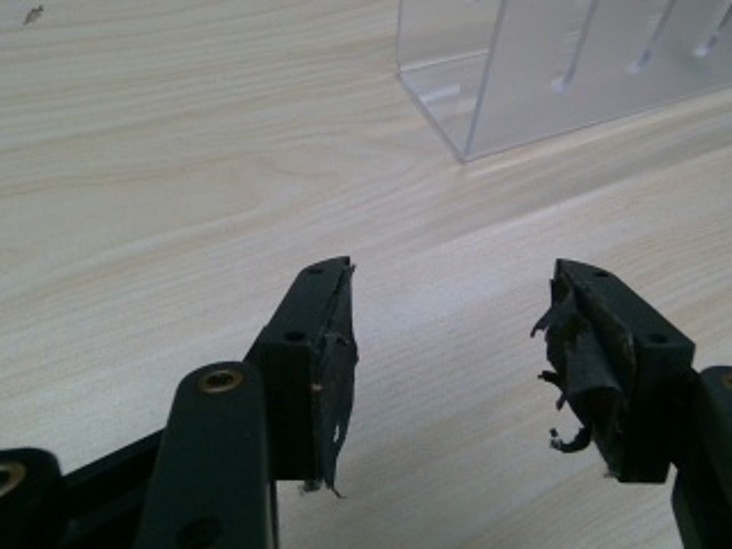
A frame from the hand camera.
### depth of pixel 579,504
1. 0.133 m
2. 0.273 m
1

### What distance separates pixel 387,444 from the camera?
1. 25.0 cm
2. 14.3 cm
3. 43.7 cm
2

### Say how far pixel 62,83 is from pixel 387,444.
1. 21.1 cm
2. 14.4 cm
1

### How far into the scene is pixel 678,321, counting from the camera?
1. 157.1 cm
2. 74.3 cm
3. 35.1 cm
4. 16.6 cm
4

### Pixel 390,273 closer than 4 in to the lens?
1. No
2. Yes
1

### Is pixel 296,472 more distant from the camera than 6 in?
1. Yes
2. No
2

